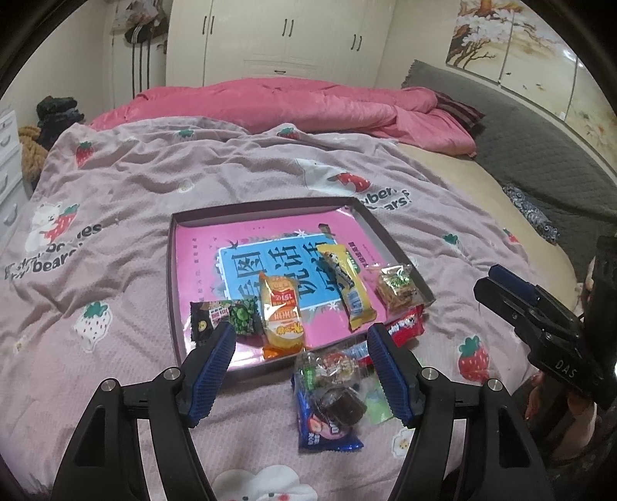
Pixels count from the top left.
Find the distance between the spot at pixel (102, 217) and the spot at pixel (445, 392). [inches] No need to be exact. around 17 inches
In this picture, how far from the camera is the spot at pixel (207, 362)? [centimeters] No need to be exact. around 8 centimeters
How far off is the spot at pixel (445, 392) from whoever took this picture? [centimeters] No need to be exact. around 6 centimeters
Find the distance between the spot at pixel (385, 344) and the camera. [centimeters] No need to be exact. around 9 centimeters
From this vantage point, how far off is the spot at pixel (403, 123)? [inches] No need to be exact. around 34 inches
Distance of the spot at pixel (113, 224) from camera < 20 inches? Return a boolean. true
